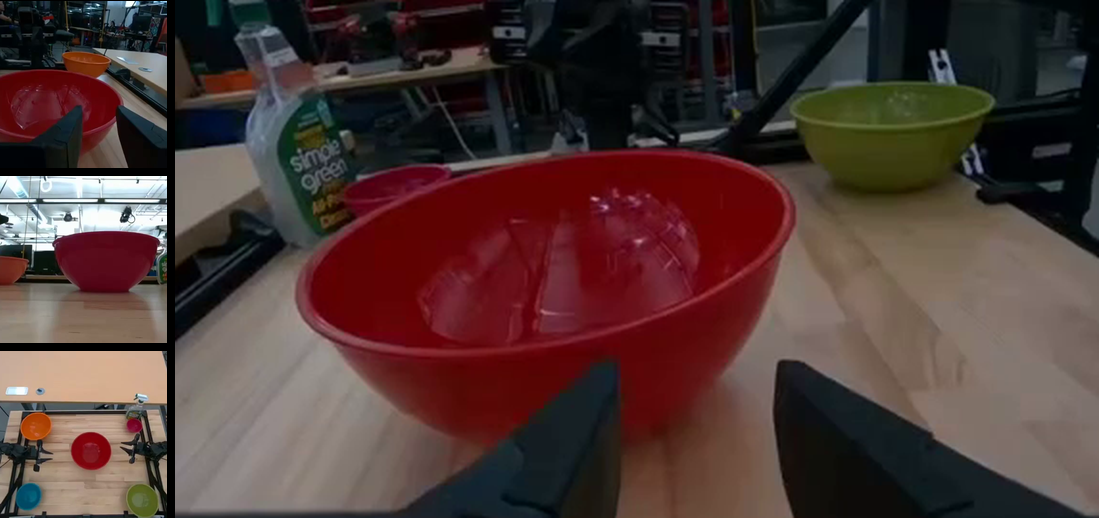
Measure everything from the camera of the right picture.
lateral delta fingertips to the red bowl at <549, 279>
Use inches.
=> Close to 3.1in left.
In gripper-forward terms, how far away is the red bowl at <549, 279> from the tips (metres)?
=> The red bowl at <549, 279>: 0.278m.
